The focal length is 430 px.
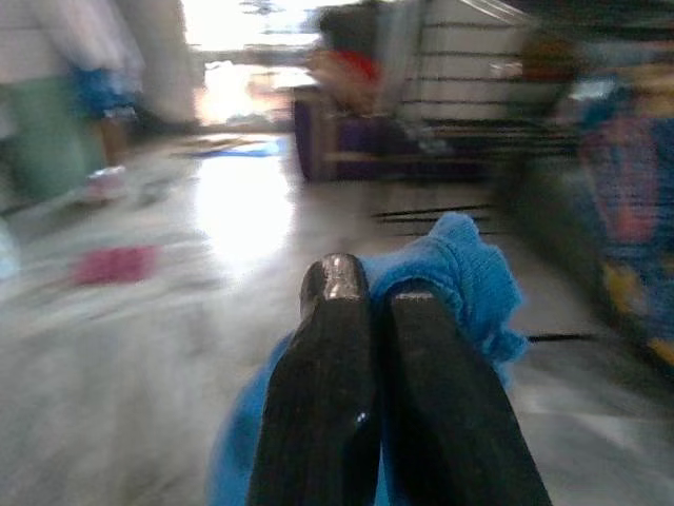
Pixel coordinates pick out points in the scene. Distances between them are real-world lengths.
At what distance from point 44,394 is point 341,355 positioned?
1.177 metres

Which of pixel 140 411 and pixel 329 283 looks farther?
pixel 140 411

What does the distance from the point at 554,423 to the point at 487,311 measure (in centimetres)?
106.1

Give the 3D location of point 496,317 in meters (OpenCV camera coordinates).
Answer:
(0.035, 0.014, 0.094)

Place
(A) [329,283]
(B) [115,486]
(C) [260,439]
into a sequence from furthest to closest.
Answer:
(B) [115,486] → (A) [329,283] → (C) [260,439]

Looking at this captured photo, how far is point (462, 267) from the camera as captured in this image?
0.299 feet

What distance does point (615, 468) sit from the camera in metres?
0.889

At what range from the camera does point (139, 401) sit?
3.174ft

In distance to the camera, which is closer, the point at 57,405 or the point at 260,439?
the point at 260,439

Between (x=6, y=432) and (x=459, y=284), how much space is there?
1156mm

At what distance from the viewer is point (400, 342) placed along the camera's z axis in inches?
2.54

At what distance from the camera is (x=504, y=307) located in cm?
9.5

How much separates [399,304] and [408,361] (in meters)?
0.014

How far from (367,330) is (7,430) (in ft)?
3.797

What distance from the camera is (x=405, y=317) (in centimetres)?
6.9

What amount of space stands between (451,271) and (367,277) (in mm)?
18

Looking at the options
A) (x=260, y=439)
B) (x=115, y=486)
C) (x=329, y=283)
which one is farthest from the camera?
(x=115, y=486)

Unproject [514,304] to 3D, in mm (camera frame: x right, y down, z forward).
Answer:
(40, 12, 97)

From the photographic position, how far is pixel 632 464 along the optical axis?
90.0cm

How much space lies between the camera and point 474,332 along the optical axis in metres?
0.092

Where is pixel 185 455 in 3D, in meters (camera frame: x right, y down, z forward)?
(-0.318, 0.420, 0.876)

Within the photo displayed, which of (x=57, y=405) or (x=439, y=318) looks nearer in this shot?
(x=439, y=318)

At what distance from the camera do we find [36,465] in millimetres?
854
